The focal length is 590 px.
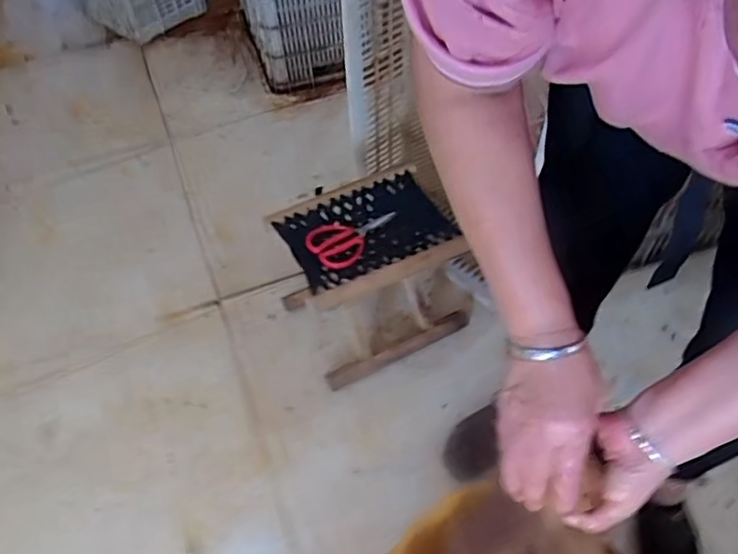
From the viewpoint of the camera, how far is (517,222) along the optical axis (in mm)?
462

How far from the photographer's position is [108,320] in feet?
4.16

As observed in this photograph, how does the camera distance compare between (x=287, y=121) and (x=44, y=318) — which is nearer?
(x=44, y=318)

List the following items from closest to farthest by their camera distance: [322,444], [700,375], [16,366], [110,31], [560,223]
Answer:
[700,375] < [560,223] < [322,444] < [16,366] < [110,31]

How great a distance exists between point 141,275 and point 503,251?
1017 millimetres

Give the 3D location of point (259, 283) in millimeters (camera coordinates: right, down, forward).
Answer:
(-235, 13, 1278)

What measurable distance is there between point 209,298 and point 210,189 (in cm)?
33.5

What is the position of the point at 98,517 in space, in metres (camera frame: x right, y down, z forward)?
(-0.460, 0.409, 1.011)

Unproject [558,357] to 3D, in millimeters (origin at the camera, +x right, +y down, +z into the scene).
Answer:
(148, 63, 465)

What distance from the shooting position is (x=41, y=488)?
1.05 meters

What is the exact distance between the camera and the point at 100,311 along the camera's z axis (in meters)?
1.28

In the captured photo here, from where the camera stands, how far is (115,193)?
146.9 centimetres

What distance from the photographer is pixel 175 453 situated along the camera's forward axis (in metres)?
1.07

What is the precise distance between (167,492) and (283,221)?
0.51m

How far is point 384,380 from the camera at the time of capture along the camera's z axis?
1.12 metres

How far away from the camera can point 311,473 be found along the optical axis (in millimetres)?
1016

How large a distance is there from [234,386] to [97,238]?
0.52 meters

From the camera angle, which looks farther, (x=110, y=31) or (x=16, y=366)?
(x=110, y=31)

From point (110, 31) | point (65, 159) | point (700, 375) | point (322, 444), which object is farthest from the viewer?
point (110, 31)

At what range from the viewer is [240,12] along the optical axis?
2.02 metres

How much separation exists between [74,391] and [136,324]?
6.83 inches

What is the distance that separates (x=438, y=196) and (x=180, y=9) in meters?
1.21

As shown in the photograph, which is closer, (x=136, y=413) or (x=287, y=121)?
(x=136, y=413)
